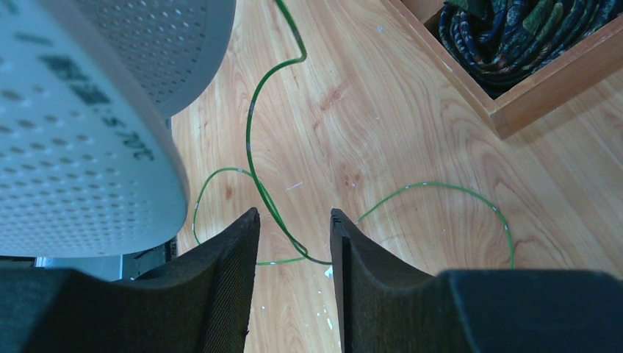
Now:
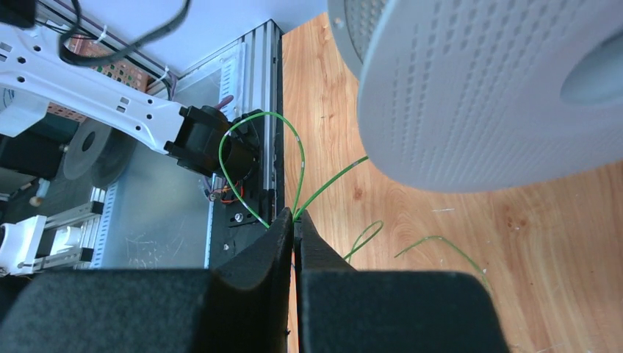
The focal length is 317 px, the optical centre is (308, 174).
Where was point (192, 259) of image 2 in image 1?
hidden
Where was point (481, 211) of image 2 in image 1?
[323, 177]
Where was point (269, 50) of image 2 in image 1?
hidden
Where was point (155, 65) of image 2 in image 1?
hidden
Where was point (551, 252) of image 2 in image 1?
[382, 200]
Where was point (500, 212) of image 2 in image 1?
[338, 173]
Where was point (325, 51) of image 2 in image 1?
hidden
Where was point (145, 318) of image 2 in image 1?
on the gripper
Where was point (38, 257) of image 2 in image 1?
out of view
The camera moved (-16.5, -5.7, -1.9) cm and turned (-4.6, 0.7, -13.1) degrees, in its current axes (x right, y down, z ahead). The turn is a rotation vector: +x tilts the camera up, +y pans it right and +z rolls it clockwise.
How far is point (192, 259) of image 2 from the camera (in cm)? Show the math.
In image 1: hidden, so can't triangulate
Depth ≈ 53.0 cm
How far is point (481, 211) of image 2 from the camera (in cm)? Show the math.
In image 1: (323, 177)
Lens distortion: small
Without the rotation = (323, 177) rotated by (4.6, -0.7, 13.1) degrees = (321, 155)
Disparity in x = 321 - 481 = -160 px
Pixels from centre = 321 - 308 = 13 px
Depth = (focal length × move right - pixels from centre × move ahead) / disparity = (317 × (-16.5) - 13 × (-1.9)) / (-160) = (-5230.5 - (-24.7)) / (-160) = -5205.8 / (-160) = 32.5 cm
